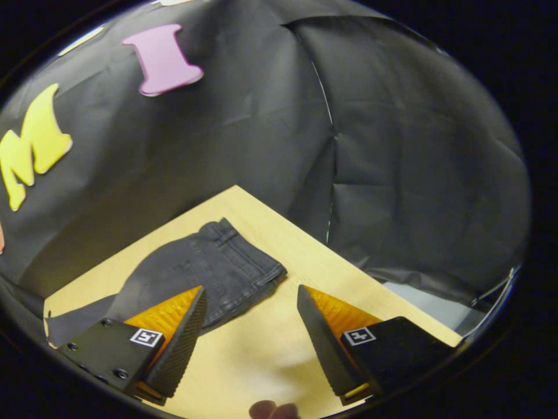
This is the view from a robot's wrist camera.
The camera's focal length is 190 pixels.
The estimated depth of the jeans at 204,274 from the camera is 25 centimeters.
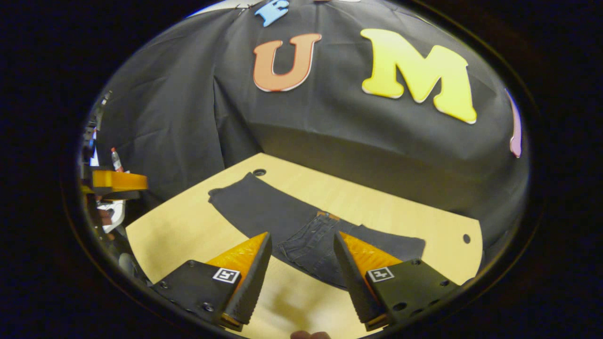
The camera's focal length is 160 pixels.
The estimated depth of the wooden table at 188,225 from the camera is 30 centimeters.
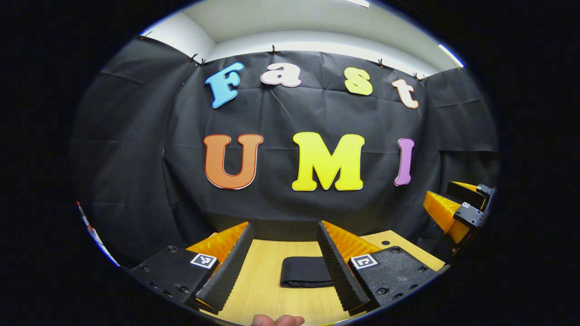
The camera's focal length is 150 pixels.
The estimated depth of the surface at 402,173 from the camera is 54 centimeters.
